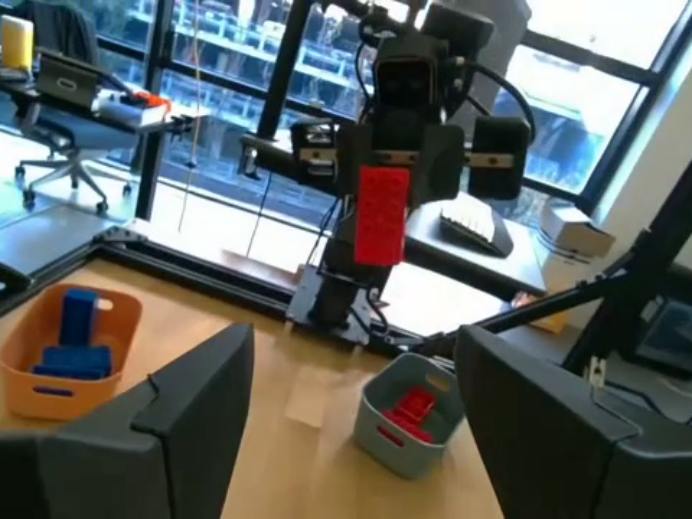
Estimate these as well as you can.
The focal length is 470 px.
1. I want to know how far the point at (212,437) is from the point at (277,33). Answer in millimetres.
3546 mm.
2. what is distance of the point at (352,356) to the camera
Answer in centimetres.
67.7 cm.
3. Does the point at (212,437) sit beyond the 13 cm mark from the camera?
Nope.
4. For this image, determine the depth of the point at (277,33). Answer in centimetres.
320.8 cm.
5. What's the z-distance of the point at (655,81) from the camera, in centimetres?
311.5 cm.
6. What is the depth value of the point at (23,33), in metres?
1.938 m.
